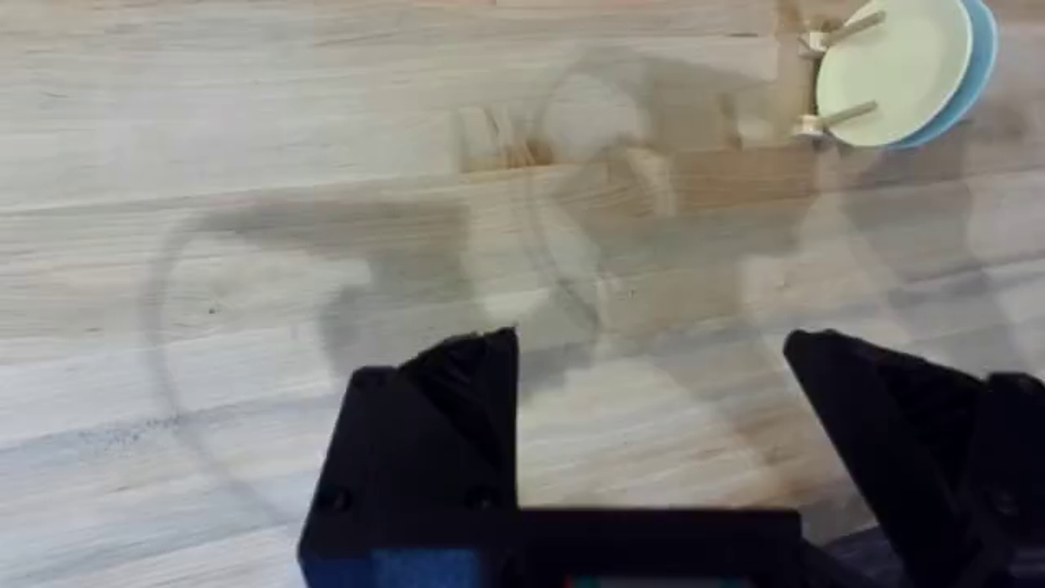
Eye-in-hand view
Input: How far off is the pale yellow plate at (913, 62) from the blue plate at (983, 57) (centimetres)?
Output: 4 centimetres
